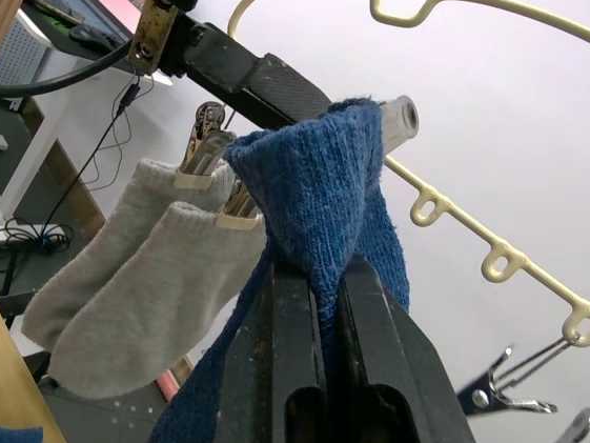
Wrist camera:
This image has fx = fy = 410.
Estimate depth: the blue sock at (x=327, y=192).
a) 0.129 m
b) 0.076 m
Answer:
b
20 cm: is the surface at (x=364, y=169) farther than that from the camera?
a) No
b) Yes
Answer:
a
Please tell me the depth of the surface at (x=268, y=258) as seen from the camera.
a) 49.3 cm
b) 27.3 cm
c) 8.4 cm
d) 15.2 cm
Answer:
c
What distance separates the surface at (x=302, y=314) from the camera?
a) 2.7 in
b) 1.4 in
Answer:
a
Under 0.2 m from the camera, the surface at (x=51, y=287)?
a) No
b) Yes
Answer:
a
